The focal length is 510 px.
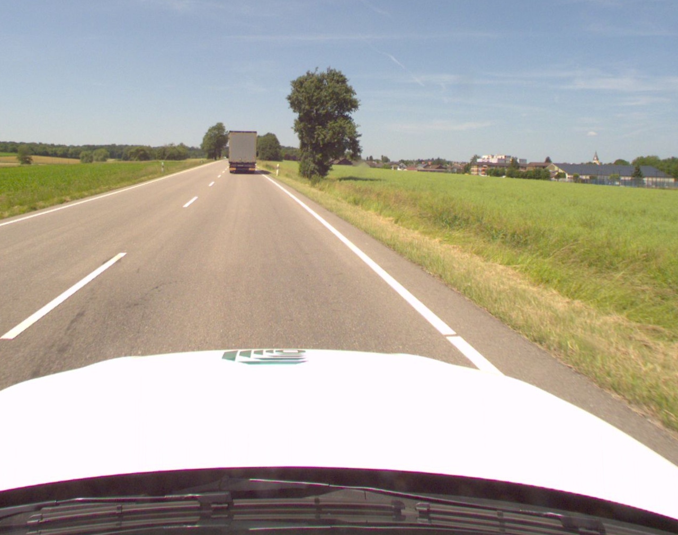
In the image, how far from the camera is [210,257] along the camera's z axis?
7881mm

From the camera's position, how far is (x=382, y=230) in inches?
421

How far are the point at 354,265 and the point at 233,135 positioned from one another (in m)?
39.8

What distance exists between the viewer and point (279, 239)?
9.63 m

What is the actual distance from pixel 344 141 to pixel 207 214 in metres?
30.5

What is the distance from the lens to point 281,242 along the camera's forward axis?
9306 millimetres

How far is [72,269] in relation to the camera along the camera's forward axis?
22.5 ft

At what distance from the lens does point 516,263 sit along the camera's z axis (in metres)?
9.41

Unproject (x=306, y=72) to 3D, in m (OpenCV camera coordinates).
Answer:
(-2.72, -16.30, 42.06)

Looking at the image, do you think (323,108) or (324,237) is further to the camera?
(323,108)

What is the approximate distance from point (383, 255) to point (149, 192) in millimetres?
16649

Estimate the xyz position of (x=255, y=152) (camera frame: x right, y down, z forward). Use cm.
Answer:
(-753, -1006, 4484)

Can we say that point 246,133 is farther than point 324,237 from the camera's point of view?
Yes

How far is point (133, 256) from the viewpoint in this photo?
307 inches

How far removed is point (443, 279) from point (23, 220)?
1069 cm

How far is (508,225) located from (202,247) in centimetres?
928

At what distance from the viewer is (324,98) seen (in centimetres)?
4051

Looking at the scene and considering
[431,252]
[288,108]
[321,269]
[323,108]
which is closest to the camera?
[321,269]

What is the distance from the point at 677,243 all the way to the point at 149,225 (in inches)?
438

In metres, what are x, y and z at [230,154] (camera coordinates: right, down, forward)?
(-9.75, -9.78, 44.50)

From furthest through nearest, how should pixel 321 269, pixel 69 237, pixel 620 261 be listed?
pixel 620 261 > pixel 69 237 > pixel 321 269

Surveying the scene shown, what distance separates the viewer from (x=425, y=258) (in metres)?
7.91

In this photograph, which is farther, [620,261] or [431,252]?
[620,261]
